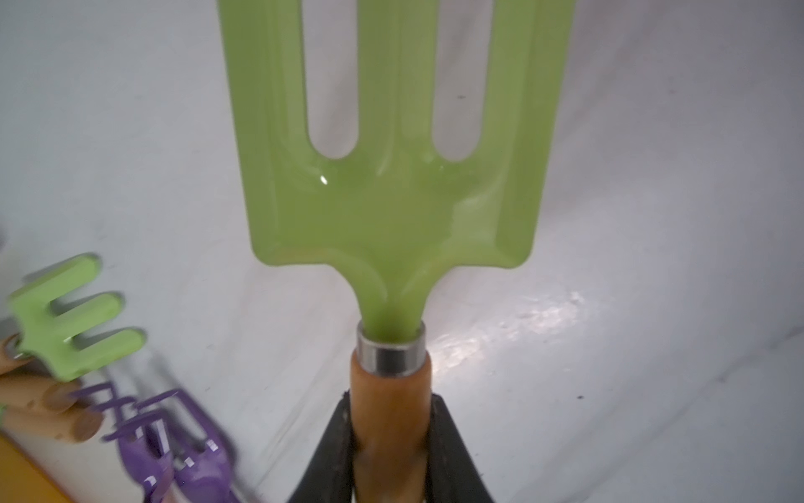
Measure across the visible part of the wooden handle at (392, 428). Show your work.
Actual size ≈ 1.9 cm
Opposite edges: (352, 428), (427, 429)
Size in pixels = √((427 - 352)² + (429 - 428)²) = 75 px
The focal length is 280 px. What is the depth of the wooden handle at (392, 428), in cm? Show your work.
Distance from the camera = focal length · actual size / size in pixels = 280 · 1.9 / 75 = 7.1 cm
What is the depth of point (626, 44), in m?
0.09
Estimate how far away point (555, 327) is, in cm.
11.9
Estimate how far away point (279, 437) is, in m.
0.18
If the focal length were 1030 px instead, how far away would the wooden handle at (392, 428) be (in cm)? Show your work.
Distance from the camera = focal length · actual size / size in pixels = 1030 · 1.9 / 75 = 26.1 cm
